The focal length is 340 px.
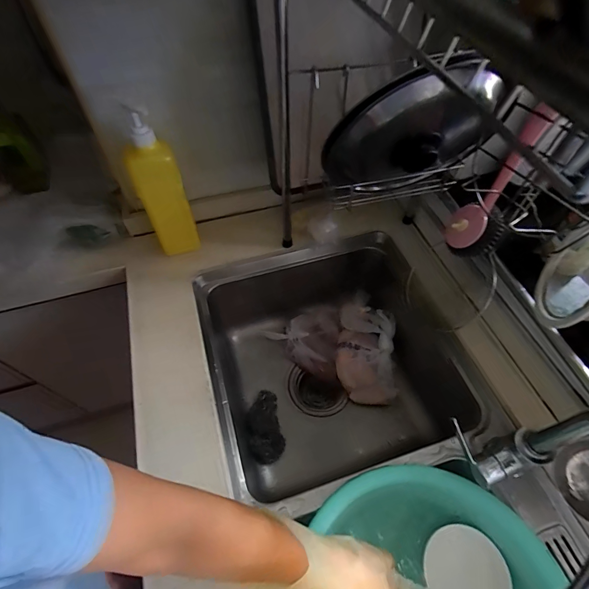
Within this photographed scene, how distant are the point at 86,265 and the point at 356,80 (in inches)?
21.69

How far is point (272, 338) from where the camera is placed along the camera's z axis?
78.4cm

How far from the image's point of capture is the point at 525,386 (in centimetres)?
53.3

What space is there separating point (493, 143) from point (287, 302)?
0.482m

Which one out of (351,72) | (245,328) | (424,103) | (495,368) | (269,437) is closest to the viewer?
(424,103)

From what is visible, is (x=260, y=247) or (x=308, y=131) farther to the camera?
(x=260, y=247)

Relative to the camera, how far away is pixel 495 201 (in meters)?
0.460

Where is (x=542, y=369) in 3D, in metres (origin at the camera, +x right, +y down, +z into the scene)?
(0.378, 0.115, 0.523)

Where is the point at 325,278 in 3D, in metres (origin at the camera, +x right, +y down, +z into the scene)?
(0.069, -0.036, 0.772)

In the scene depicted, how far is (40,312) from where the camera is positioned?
67.4cm

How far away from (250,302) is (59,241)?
0.366m

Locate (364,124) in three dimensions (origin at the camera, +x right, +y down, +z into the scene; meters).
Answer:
(0.082, -0.200, 0.404)

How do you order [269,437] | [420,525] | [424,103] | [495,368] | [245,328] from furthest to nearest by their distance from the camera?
[245,328] → [269,437] → [495,368] → [420,525] → [424,103]

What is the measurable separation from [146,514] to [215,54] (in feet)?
2.357

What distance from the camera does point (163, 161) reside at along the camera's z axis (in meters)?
0.508

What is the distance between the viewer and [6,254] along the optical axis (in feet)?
1.957

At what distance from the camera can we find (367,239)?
0.728 metres

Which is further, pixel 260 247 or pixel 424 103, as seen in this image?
pixel 260 247

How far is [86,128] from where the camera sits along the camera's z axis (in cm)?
80.2

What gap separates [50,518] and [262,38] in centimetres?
54.5

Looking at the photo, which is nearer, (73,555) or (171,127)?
(73,555)

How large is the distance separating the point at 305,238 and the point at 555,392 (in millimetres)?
483

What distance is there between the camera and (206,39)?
1.922 ft
